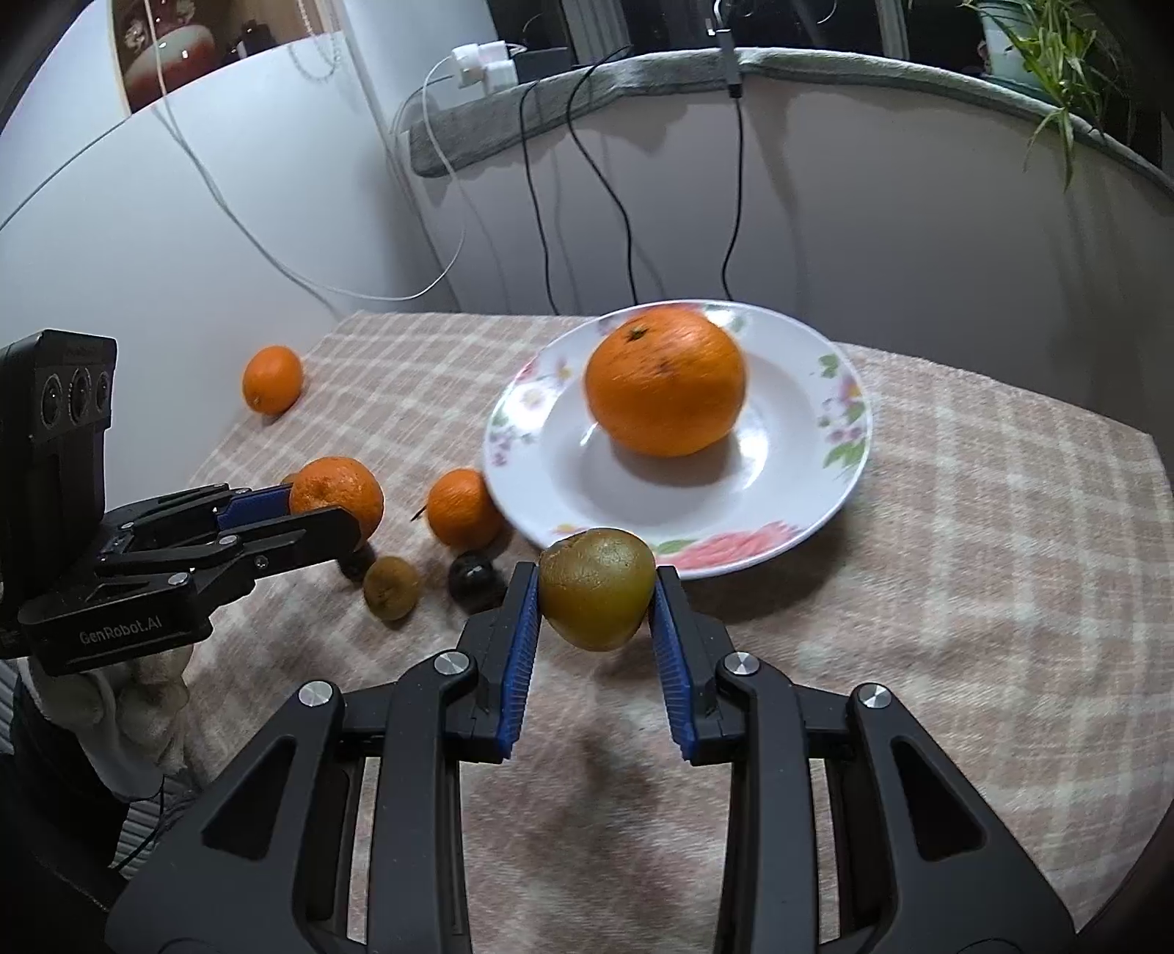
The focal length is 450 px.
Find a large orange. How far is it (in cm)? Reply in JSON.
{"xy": [666, 379], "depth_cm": 17.1}
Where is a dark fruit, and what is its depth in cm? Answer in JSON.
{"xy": [475, 584], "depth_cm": 17.6}
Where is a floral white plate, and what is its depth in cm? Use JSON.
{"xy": [727, 508], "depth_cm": 18.3}
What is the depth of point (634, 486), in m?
0.207
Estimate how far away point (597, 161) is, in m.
0.390
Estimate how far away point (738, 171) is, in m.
0.337
